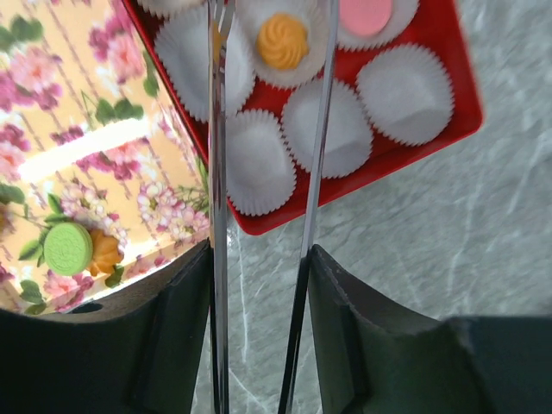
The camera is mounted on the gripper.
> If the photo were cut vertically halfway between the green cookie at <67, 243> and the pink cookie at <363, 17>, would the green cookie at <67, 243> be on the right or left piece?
left
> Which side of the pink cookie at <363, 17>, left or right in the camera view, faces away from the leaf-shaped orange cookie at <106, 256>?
right
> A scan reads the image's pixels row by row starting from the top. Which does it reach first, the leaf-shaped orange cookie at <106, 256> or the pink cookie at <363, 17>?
the pink cookie
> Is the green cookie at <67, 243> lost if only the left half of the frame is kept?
no
